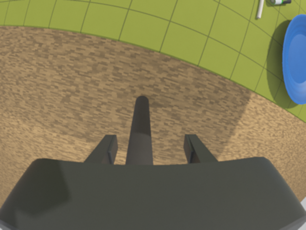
- how far forward along the approach axis is the plate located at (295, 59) relative to the finger tips
(Unit: inches) Just the number.
= 4.2
- The plate is to the right of the end effector, true? Return a boolean.
= true
